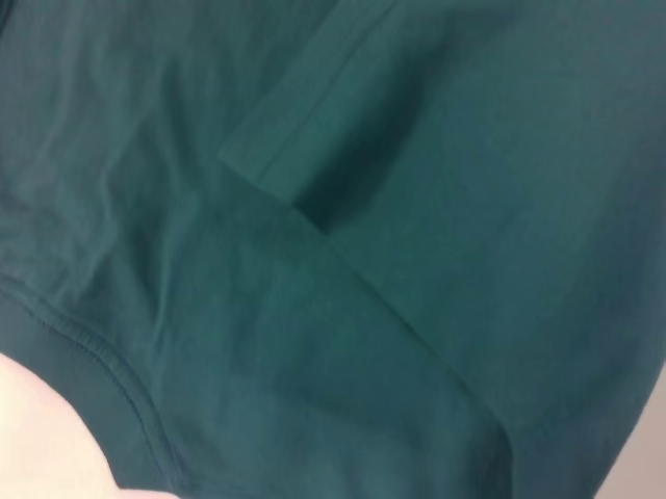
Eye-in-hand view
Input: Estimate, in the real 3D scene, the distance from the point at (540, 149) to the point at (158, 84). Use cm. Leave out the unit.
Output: 15.2
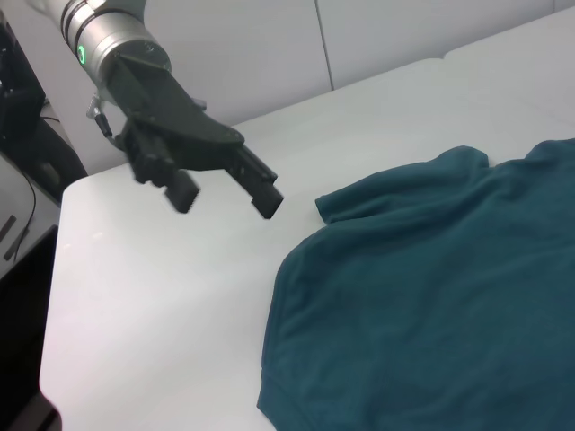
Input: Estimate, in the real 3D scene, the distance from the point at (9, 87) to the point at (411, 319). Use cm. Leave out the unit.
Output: 132.7
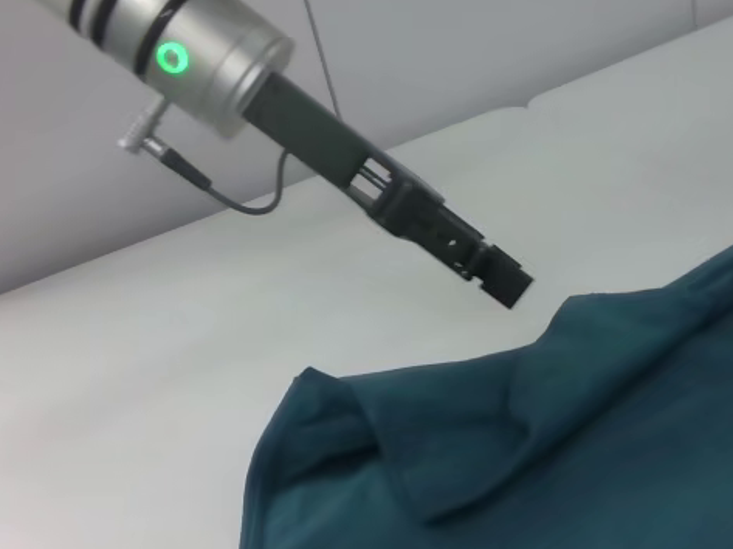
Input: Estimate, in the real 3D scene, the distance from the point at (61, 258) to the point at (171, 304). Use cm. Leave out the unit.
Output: 16.0
